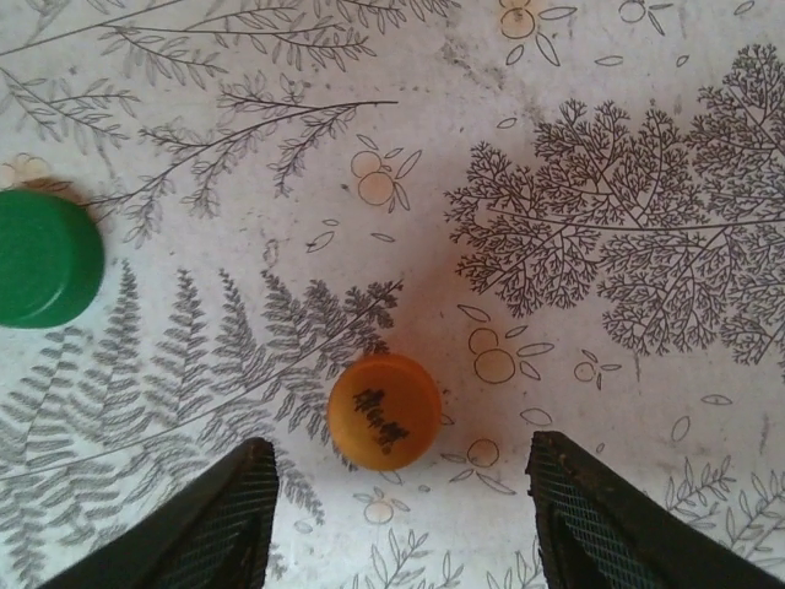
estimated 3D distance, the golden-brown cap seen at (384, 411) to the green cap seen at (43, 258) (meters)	0.11
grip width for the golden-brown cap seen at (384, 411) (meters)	0.03
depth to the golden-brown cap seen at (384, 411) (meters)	0.12
